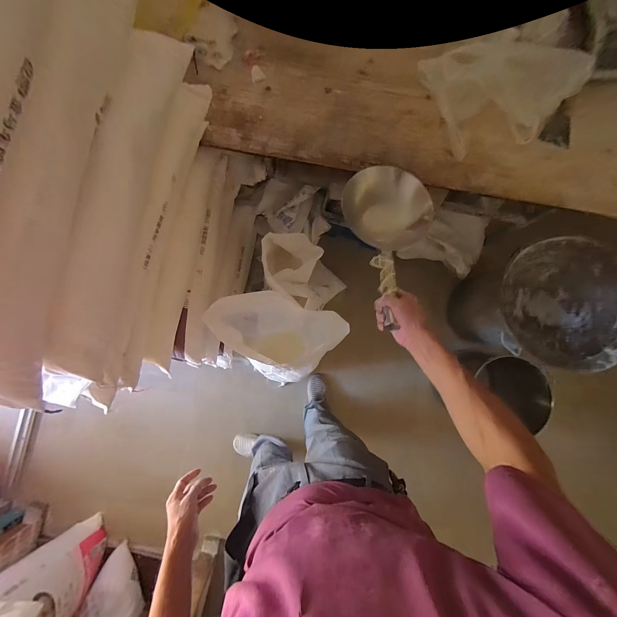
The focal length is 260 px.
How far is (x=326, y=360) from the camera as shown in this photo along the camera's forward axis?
1.361m

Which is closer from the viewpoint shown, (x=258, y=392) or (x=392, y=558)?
(x=392, y=558)

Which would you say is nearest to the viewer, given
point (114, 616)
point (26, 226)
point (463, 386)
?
point (26, 226)

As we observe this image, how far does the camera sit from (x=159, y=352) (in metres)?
0.723

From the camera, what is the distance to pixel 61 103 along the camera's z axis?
34.7cm

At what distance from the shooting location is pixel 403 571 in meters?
0.229

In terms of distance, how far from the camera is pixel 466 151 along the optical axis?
744 millimetres

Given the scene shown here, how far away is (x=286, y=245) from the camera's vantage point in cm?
90.8

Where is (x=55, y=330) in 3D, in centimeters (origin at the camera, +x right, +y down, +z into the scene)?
(-40.2, 3.6, 41.6)

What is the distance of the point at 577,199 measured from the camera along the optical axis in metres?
0.722

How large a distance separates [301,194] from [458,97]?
0.610m

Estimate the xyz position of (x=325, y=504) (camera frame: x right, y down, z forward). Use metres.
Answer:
(0.025, 0.284, 0.379)

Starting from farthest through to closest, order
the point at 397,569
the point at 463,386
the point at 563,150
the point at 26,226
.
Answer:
the point at 563,150, the point at 463,386, the point at 26,226, the point at 397,569

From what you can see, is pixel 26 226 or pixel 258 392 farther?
pixel 258 392

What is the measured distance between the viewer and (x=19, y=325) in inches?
14.49

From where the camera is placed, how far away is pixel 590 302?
1050 mm

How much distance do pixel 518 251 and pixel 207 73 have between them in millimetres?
1213

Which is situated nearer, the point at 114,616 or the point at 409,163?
the point at 409,163

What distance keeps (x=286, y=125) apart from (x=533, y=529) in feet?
3.063

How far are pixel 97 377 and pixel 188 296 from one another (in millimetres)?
393

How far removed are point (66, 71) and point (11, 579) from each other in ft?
5.424

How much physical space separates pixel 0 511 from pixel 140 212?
167.1cm

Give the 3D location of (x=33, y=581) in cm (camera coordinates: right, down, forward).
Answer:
(-103.8, 103.1, 98.5)
